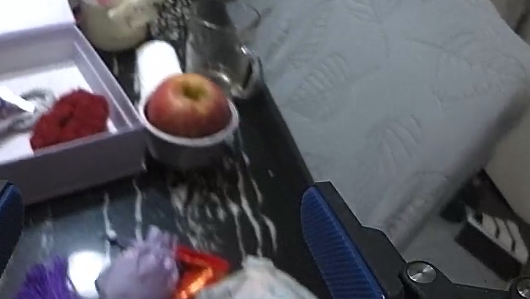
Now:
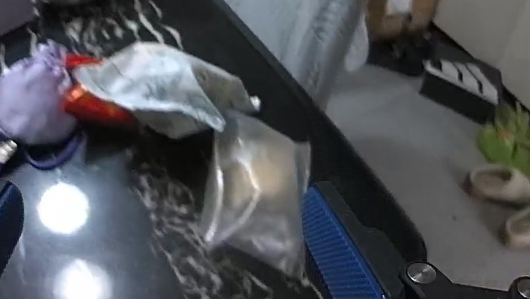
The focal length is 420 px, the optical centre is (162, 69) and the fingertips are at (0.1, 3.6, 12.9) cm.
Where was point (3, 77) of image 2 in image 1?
[117, 258]
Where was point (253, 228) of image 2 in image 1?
out of view
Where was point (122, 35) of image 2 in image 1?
[224, 217]
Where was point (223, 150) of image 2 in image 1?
out of view
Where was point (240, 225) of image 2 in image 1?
out of view
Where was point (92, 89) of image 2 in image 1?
out of view
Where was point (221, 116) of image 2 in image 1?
out of view
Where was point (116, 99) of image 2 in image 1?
out of view
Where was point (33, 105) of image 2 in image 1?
[144, 295]
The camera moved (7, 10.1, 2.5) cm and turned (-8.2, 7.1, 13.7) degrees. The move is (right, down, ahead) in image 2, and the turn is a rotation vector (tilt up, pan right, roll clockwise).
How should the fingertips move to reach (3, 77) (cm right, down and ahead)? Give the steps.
Match in image 1: (117, 258)
Lens distortion: too large to triangulate
Estimated depth ≈ 27.3 cm
Right of the camera ≈ -10.9 cm
Down from the camera ≈ 0.6 cm
From the fingertips = (right, down, depth) - fingertips = (-10.9, 0.6, 27.3) - (0.1, 3.6, 12.9) = (-11.0, -3.0, 14.4) cm
Between the fingers? no
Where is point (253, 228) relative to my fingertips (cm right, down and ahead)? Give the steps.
Match in image 1: out of view, so can't triangulate
Estimated depth ≈ 19.5 cm
Right of the camera ≈ 4.5 cm
Down from the camera ≈ 7.9 cm
From the fingertips = (right, down, depth) - fingertips = (4.5, 7.9, 19.5) - (0.1, 3.6, 12.9) = (4.4, 4.3, 6.6) cm
Between the fingers? no
